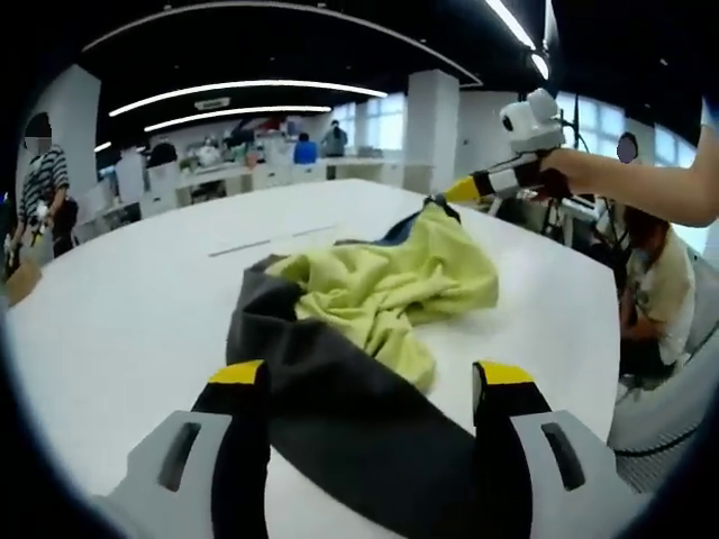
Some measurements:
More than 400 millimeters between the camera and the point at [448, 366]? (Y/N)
N.
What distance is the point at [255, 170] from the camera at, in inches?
77.4 inches.
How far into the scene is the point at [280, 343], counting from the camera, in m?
0.156 meters.
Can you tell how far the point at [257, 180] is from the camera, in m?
2.006 meters.
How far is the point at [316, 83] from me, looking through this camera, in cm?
397.0 centimeters.
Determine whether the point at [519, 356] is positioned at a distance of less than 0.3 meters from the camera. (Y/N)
Y.
